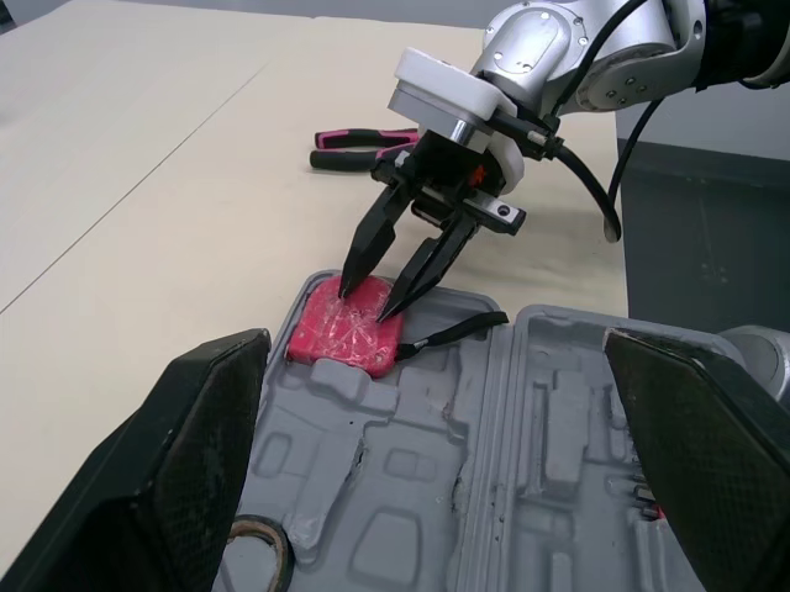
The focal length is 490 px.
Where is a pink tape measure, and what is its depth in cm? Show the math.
Position in the image: (327, 337)
Endpoints: (303, 312), (400, 332)
Size in pixels = sqrt((400 - 303)**2 + (332 - 312)**2) = 99 px
Real size ~ 5.7 cm
Depth = focal length * real size / size in pixels = 490 * 5.7 / 99 = 28.2 cm
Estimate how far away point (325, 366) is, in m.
0.259
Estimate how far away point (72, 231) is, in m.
0.369
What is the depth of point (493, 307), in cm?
28.1
